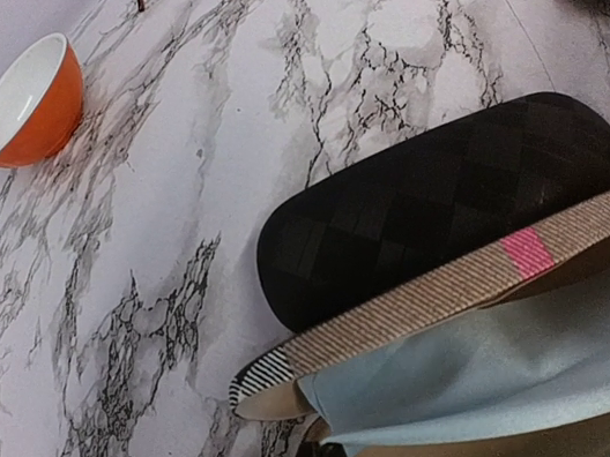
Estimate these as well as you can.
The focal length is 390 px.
[INFO] distant one of the point at column 305, row 95, the point at column 142, row 119: point at column 142, row 119
[INFO] true distance the point at column 426, row 434 to the point at column 439, row 75 (millimeters): 174
[INFO] the point at column 325, row 269 minus the point at column 426, row 434 depth (millimeters): 48
[INFO] the point at column 439, row 75 range from camera (millimeters): 189
